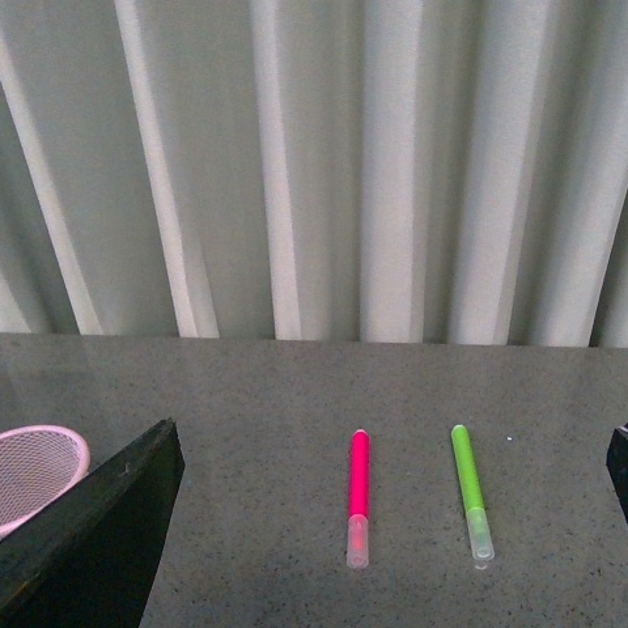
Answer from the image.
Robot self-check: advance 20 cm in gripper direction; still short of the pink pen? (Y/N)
Y

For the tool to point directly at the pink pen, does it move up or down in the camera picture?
As shown by the wrist cam, the gripper reaches the pink pen in aim by moving down.

